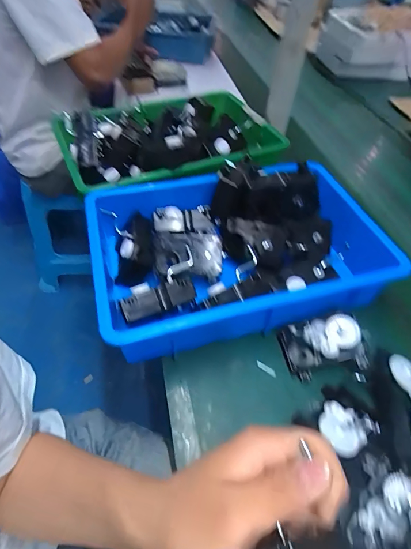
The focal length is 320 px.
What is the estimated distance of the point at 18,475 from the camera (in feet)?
1.025

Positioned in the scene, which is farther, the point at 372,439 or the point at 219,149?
the point at 219,149

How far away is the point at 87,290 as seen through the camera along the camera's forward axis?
1421mm

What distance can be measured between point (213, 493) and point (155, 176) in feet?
1.552

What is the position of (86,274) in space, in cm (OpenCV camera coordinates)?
(-49.2, -0.1, 133.8)

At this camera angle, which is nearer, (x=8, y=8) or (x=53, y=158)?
(x=8, y=8)

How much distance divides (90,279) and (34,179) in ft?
1.672

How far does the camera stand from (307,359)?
430 mm

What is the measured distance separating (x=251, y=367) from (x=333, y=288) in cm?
14.8

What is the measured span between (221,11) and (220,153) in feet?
7.518

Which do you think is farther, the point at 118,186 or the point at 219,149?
the point at 219,149

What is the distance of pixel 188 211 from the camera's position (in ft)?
1.797

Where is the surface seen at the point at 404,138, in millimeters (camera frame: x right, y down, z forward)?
(523, -356, 851)

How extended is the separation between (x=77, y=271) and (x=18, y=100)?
0.636 metres

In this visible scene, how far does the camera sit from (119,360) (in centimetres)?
125.0

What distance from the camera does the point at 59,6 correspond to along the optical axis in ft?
2.308

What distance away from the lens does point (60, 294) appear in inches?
55.66

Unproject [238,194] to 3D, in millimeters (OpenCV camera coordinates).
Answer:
(48, -117, 476)

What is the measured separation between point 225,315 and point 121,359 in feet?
3.200

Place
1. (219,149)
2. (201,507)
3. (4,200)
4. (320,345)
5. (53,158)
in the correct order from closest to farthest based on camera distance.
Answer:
(201,507), (320,345), (219,149), (53,158), (4,200)

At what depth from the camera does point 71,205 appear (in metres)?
1.049

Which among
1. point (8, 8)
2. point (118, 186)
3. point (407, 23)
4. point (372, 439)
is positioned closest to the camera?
point (372, 439)

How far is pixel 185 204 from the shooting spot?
54.5 centimetres
